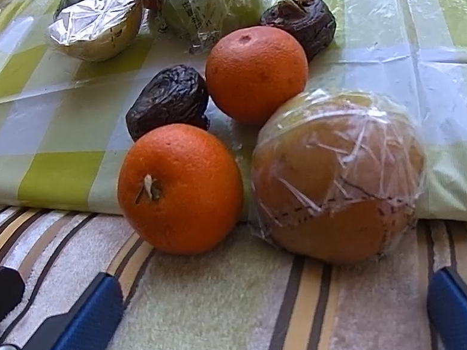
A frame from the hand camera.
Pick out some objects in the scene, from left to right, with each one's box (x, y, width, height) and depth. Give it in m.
- dark dried fruit: [125, 64, 84, 77]; 0.139 m
- foil-wrapped yellow fruit: [252, 90, 173, 174]; 0.105 m

